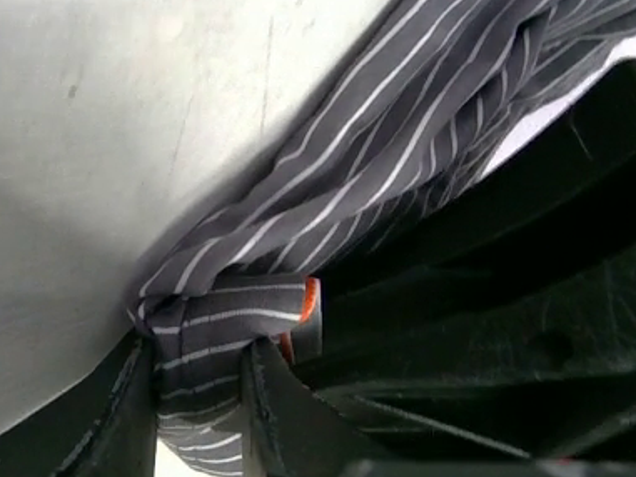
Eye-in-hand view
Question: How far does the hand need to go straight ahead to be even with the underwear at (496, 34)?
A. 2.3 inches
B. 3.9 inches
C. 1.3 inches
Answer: A

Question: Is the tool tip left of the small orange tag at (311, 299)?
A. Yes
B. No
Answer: A

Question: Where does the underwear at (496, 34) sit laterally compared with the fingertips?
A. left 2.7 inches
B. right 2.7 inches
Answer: B

